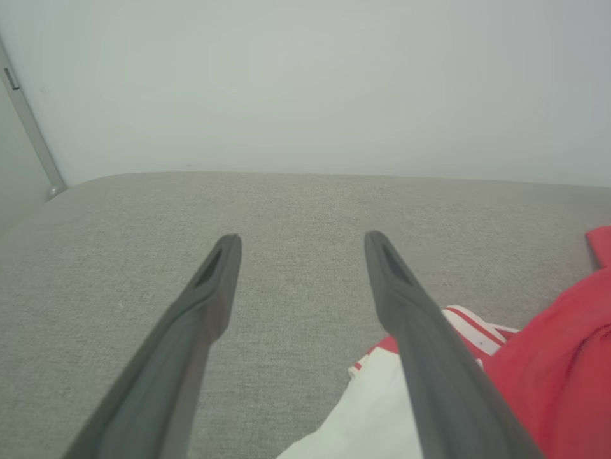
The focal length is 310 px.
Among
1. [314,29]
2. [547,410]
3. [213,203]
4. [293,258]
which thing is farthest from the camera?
[314,29]

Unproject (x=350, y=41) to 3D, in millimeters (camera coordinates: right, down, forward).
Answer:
(73, -309, 499)

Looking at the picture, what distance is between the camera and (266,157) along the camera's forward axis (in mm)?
620

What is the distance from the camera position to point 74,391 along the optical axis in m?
0.198

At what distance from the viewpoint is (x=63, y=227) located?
34.4cm

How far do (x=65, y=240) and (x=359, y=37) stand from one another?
0.496 metres

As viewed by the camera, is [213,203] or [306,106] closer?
[213,203]

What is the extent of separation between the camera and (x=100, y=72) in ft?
1.772

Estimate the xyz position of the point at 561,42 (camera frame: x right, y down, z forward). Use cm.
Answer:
(43.1, -31.5, 48.3)

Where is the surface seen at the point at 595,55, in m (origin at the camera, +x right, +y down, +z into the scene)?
(0.502, -0.301, 0.491)

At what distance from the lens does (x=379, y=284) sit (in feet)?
0.284

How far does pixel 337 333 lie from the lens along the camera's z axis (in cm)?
22.7

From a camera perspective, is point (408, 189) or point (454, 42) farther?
point (454, 42)

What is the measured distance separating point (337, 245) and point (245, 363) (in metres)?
0.138

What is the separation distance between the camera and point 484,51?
497mm

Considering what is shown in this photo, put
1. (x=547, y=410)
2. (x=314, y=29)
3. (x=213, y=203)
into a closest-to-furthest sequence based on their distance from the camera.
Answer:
(x=547, y=410) < (x=213, y=203) < (x=314, y=29)

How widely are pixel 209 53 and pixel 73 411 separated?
20.52 inches

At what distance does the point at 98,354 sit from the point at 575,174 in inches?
32.87

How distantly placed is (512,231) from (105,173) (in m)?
0.730

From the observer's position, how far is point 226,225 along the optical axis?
333mm

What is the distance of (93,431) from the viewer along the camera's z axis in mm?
53

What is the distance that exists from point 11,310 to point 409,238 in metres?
0.351

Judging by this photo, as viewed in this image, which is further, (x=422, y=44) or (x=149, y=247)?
(x=422, y=44)
